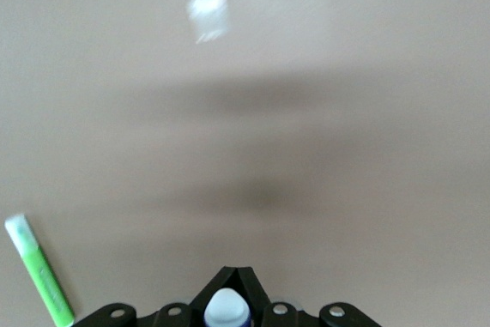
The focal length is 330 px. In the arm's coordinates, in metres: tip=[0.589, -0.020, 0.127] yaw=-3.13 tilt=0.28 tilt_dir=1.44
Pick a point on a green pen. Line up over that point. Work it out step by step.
Green pen: at (39, 272)
Spot straight below the gripper: (250, 176)
Offset right in the image: about -0.205 m
Offset up in the image: about -0.097 m
Image right, in the arm's axes = (cos(yaw), sin(yaw)) = (cos(-3.13), sin(-3.13)) = (-1.000, -0.012)
Image up, in the arm's axes = (-sin(yaw), cos(yaw)) = (0.012, -1.000)
Move = offset right * image right + offset up * image up = -0.205 * (-1.000, -0.012) + (-0.097) * (0.012, -1.000) = (0.204, 0.099) m
New position = tip + move = (0.589, -0.020) + (0.204, 0.099) = (0.793, 0.079) m
Distance to move = sqrt(0.204^2 + 0.099^2) = 0.227 m
Already lined up (within 0.02 m)? 0.227 >= 0.02, so no
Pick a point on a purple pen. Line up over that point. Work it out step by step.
Purple pen: at (228, 317)
Spot straight below the gripper: (250, 176)
Offset right in the image: about 0.002 m
Offset up in the image: about 0.025 m (as if seen from straight overhead; perspective puts the point's pixel below the landing spot)
Image right, in the arm's axes = (cos(yaw), sin(yaw)) = (cos(-3.13), sin(-3.13)) = (-1.000, -0.012)
Image up, in the arm's axes = (-sin(yaw), cos(yaw)) = (0.012, -1.000)
Move = offset right * image right + offset up * image up = 0.002 * (-1.000, -0.012) + 0.025 * (0.012, -1.000) = (-0.002, -0.025) m
New position = tip + move = (0.589, -0.020) + (-0.002, -0.025) = (0.587, -0.045) m
Distance to move = sqrt((-0.002)^2 + (-0.025)^2) = 0.025 m
Already lined up (within 0.02 m)? 0.025 >= 0.02, so no
